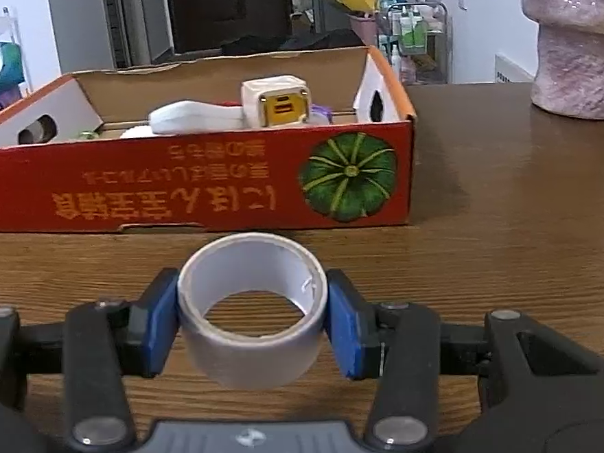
How much is the width of the white tape roll at x=249, y=261? (in m) Just the number.
0.04
Work out how far the white tape roll at x=249, y=261 is from the camera's viewpoint. (in m) Just the number.
0.15
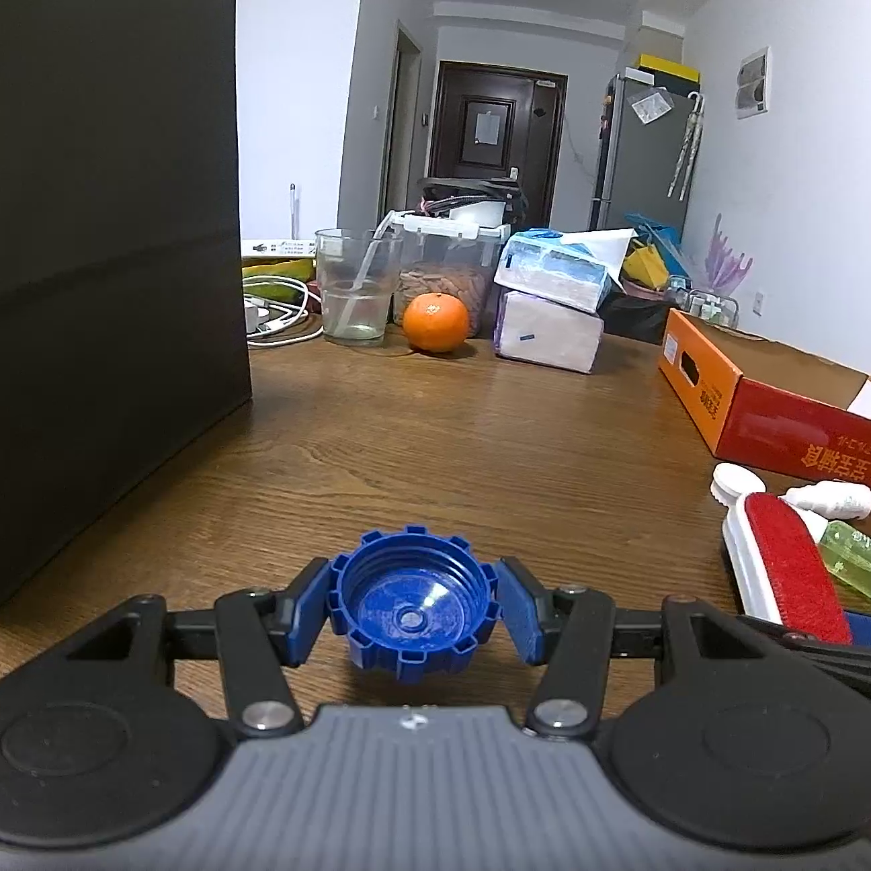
How much is the width of the orange? (in m) Just the number.
0.06
Work out how far the blue ridged cap is from the camera's viewpoint. (in m) Just the number.
0.15
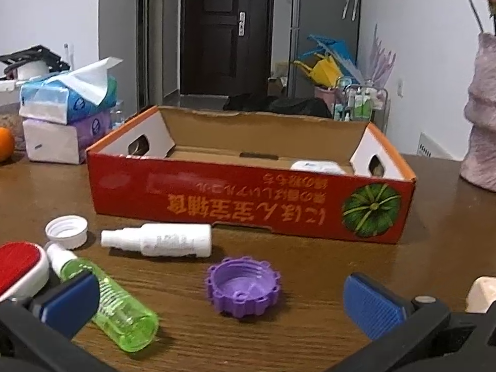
How much is the width of the bottle at x=153, y=240? (in m) Just the number.
0.03
Work out how far the bottle at x=153, y=240 is from the camera's viewpoint. (in m) Just the number.
0.31
